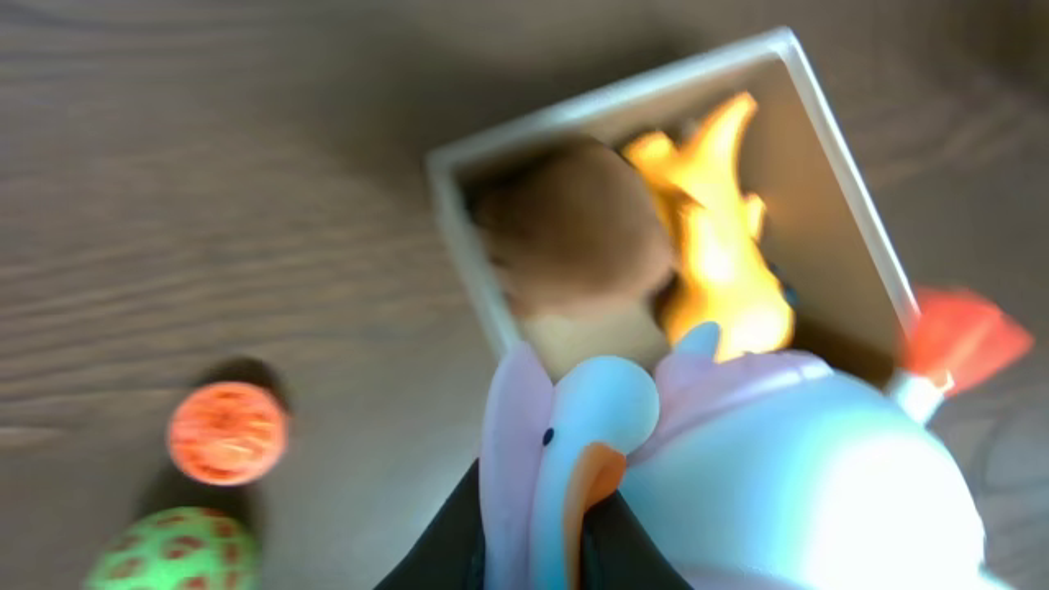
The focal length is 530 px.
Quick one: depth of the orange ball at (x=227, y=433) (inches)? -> 10.6 in
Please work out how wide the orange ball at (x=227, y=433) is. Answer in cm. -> 5.7 cm
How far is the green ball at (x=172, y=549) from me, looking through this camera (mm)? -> 233 mm
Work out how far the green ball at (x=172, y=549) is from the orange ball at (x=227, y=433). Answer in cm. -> 5.6 cm
